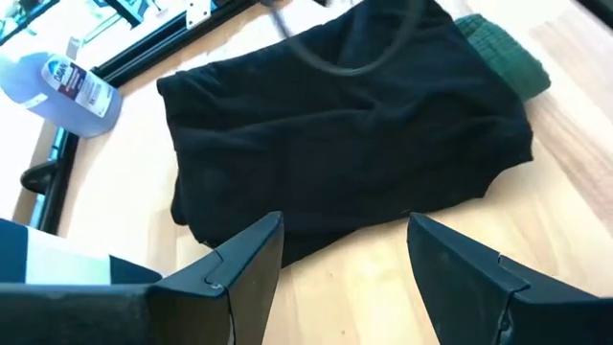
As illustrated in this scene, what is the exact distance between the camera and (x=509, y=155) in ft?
0.72

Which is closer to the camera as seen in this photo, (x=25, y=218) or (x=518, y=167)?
(x=518, y=167)

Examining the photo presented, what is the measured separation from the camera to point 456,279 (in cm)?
7.5

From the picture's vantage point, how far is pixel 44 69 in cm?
45.3

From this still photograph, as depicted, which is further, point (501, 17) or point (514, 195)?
point (501, 17)

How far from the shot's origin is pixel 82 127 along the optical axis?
524 mm

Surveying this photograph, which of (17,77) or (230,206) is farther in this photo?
(17,77)

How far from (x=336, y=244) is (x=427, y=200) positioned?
88mm

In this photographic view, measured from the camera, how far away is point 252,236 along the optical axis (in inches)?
3.35

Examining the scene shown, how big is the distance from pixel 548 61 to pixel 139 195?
19.38 inches

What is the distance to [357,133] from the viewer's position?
0.863 feet

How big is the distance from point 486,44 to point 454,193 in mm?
125

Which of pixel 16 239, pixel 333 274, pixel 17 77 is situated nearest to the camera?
pixel 16 239

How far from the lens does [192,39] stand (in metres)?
0.55

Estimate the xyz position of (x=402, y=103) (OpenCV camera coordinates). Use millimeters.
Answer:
(77, -60, 254)

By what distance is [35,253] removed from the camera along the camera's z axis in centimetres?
20.9

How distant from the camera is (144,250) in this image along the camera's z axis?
379mm

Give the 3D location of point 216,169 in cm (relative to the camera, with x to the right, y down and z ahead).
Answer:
(-8.4, -0.6, 28.4)

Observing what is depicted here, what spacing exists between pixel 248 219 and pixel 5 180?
23.10 inches

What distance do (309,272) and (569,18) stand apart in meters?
0.33

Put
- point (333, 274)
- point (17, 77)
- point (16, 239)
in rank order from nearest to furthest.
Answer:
point (16, 239), point (333, 274), point (17, 77)

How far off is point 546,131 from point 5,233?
1.308 ft

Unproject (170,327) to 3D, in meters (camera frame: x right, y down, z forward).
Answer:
(-0.018, 0.020, 0.041)
